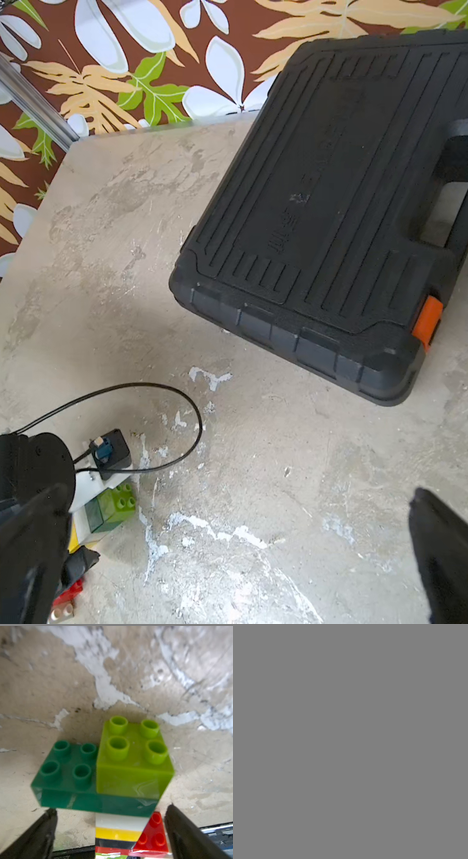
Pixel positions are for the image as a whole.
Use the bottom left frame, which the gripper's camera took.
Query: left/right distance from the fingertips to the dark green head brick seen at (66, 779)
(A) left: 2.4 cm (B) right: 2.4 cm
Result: (A) left: 2.4 cm
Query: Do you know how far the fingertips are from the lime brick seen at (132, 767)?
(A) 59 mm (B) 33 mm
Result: (A) 59 mm
